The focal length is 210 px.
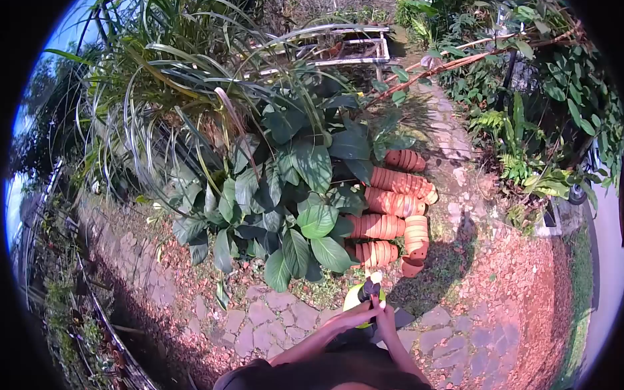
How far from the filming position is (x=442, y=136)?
1705 millimetres

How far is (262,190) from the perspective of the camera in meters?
1.097

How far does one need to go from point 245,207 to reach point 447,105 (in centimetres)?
241.9

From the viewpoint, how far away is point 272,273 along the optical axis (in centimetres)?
104.0

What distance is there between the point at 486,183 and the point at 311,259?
1.576 m

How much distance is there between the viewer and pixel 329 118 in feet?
4.621

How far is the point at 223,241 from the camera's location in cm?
91.3

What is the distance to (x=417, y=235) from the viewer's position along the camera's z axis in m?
1.198

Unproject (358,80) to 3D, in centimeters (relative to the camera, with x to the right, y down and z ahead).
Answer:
(65.4, -166.9, 259.8)

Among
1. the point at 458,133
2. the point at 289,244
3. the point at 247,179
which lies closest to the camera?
the point at 247,179

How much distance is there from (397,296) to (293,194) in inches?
38.82

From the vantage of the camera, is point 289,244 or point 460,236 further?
point 460,236

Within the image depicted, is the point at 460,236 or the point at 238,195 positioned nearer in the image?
the point at 238,195

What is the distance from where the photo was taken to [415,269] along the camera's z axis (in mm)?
1165

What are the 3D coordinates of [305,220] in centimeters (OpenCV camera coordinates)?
(-3.5, 13.1, 107.1)

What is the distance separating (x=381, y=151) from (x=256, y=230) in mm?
895

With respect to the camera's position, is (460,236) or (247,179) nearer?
(247,179)

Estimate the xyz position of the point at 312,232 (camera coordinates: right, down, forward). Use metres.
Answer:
(0.001, 0.197, 1.070)

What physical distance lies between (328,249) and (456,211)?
1115mm

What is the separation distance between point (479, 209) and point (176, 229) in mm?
2343

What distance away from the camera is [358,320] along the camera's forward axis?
15.30 inches

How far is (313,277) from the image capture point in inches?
46.34

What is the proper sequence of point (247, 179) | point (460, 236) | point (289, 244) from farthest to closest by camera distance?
point (460, 236), point (289, 244), point (247, 179)
